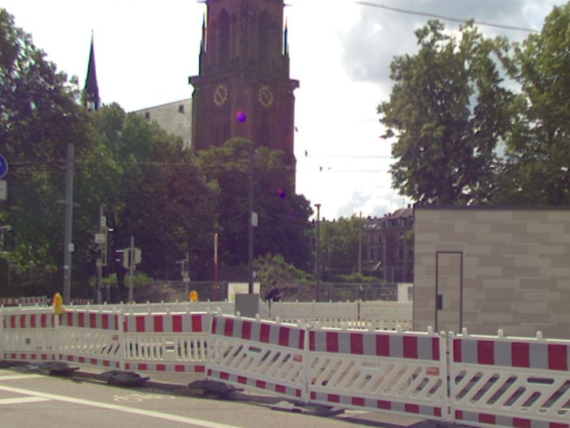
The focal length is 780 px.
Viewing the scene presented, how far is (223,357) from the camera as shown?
17742 millimetres

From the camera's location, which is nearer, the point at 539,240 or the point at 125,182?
the point at 539,240

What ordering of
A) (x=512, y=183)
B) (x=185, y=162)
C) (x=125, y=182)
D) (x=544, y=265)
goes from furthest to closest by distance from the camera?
(x=185, y=162)
(x=125, y=182)
(x=512, y=183)
(x=544, y=265)

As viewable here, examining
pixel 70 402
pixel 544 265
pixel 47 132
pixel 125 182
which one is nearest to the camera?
pixel 70 402

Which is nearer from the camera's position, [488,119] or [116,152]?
[488,119]

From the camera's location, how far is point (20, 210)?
5384cm

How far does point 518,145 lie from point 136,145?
1182 inches

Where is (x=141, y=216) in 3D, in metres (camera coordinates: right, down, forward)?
(-12.33, 0.26, 68.55)

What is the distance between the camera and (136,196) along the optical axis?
61.6 metres

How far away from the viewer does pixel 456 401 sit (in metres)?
11.8

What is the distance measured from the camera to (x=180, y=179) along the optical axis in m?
65.5

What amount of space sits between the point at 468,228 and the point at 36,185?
45757 millimetres

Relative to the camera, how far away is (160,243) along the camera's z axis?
203 ft

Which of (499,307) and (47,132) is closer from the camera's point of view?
(499,307)

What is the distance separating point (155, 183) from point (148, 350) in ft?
141

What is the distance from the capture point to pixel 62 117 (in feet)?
177

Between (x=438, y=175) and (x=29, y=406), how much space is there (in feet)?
145

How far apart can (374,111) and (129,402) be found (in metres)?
50.0

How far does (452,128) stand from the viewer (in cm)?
5311

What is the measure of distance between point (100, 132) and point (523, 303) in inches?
2175

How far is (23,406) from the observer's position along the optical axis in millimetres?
10092

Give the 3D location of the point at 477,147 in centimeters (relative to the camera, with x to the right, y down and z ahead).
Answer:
(1383, -460, 5567)

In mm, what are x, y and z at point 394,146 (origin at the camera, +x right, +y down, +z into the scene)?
(7499, -4371, 52917)
